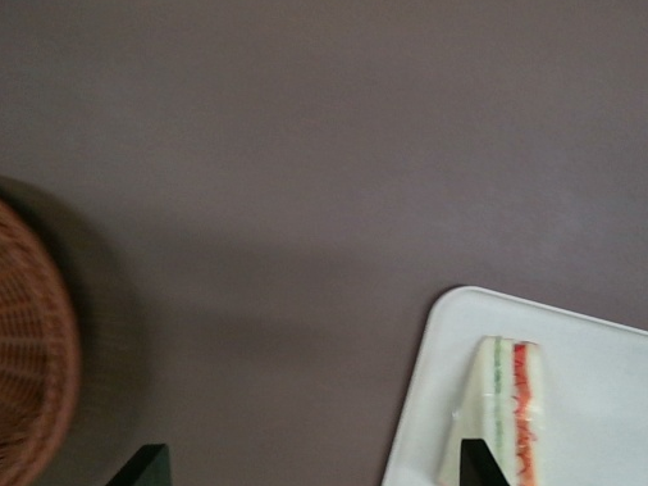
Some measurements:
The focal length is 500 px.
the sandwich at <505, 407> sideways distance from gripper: 11.5 cm to the right
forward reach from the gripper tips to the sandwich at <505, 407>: 24.3 cm
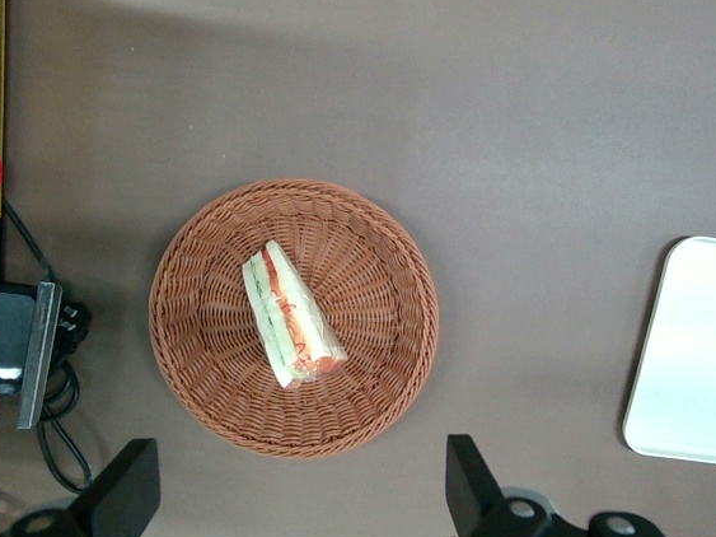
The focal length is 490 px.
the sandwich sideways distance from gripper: 5.9 cm to the left
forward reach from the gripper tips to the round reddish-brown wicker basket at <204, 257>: 35.9 cm
